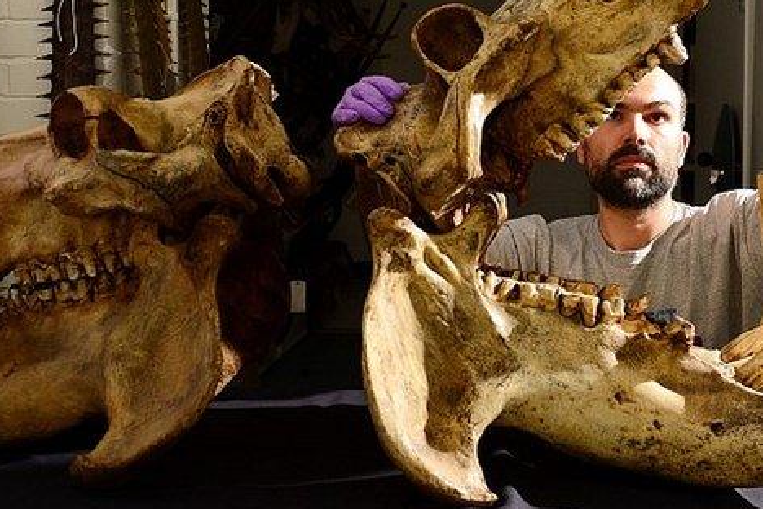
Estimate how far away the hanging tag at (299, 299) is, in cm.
477.0
